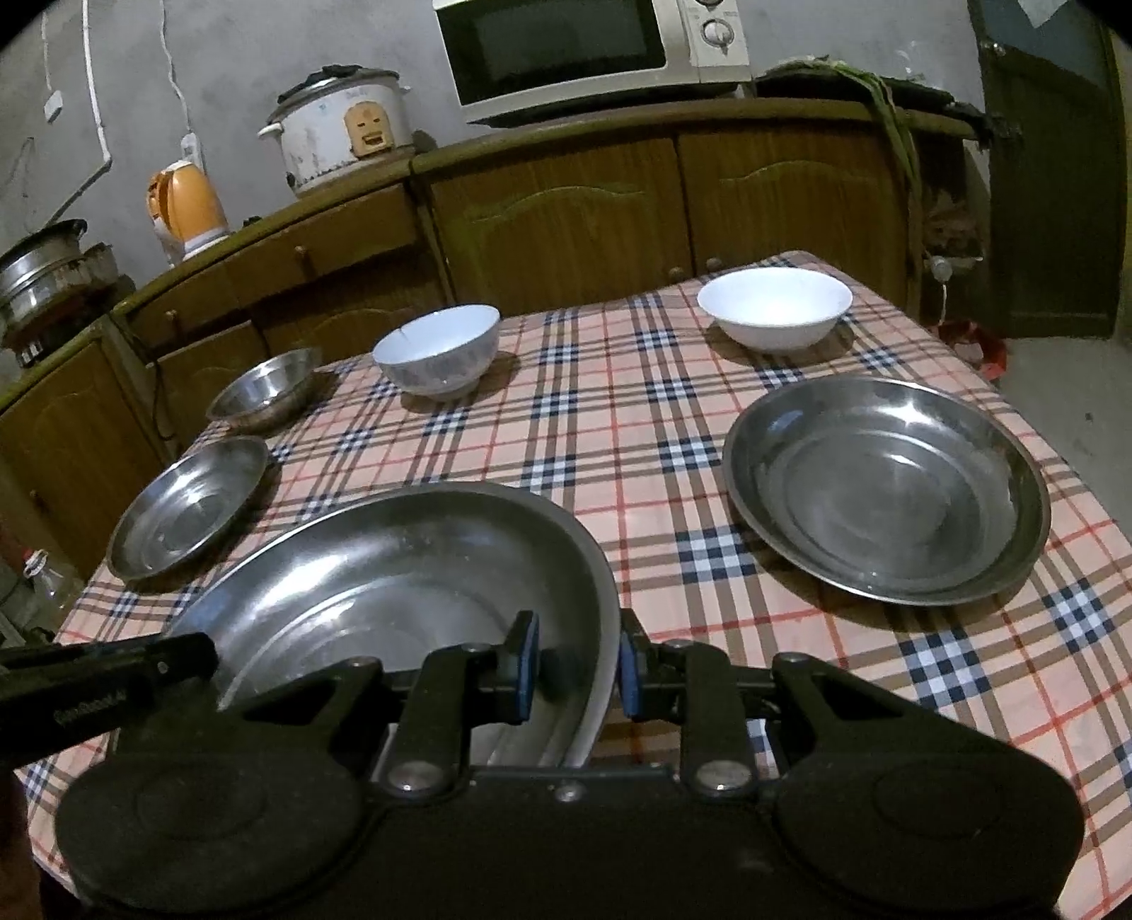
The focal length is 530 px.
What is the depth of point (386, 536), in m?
0.223
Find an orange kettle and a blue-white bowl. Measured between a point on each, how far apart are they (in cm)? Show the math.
Orange kettle: pixel (186, 212), depth ≈ 76.0 cm
Blue-white bowl: pixel (438, 356), depth ≈ 43.7 cm
Offset across the image ≈ 82.5 cm
Depth offset = 76.0 - 43.7 = 32.3 cm
Straight-line distance = √(offset across the image² + depth offset²) = √(82.5² + 32.3²) = 88.6 cm
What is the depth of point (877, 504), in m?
0.282
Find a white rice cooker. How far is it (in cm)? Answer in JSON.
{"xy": [344, 119], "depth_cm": 71.3}
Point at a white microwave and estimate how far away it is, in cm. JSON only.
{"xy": [521, 59], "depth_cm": 60.0}
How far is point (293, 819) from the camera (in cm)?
4.3
